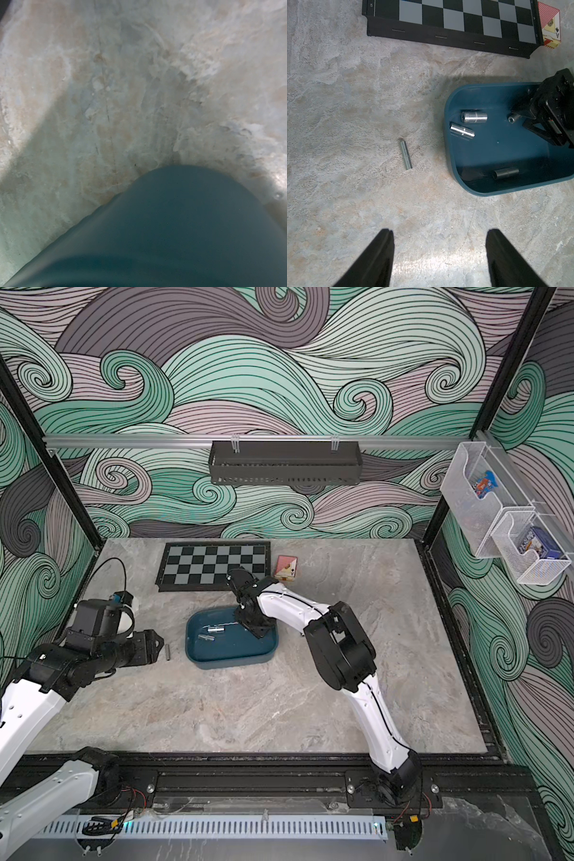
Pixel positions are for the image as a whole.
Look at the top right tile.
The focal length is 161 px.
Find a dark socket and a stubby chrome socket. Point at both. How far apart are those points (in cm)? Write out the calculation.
Dark socket: pixel (506, 173), depth: about 29.6 cm
Stubby chrome socket: pixel (474, 116), depth: about 30.0 cm
Difference in the image plane: about 11.5 cm
Depth difference = 30.0 - 29.6 = 0.4 cm
Distance = sqrt(difference in the image plane^2 + depth difference^2) = sqrt(11.5^2 + 0.4^2) = 11.5 cm
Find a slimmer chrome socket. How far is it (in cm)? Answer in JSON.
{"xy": [462, 131], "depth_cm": 29.6}
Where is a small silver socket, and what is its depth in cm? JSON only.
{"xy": [512, 118], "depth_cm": 32.5}
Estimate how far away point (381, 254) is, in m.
0.08
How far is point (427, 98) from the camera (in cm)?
30.6
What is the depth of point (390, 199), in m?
0.26
